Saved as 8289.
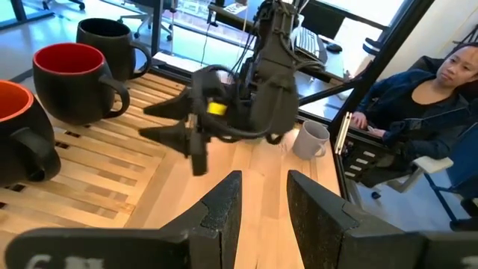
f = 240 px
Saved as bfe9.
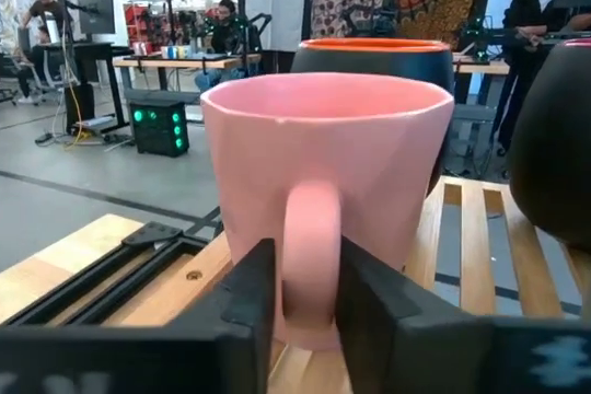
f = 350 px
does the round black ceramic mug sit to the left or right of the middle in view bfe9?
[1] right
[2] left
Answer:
1
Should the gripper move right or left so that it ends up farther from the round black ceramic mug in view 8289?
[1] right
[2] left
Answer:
1
